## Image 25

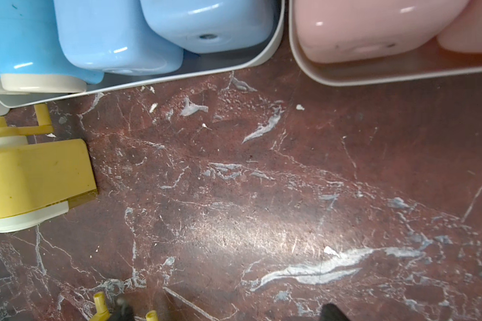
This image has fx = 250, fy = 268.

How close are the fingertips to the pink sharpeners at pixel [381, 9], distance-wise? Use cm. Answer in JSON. {"result_cm": 11.4}
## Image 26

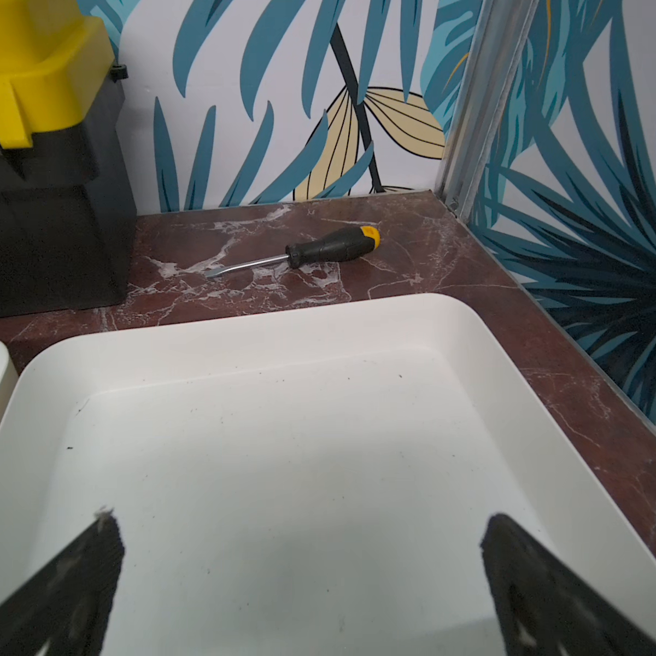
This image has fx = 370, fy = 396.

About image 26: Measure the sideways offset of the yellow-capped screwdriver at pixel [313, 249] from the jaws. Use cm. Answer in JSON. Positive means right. {"right_cm": 0.8}
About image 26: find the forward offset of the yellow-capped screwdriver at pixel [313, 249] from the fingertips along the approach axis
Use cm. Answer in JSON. {"result_cm": 26.5}
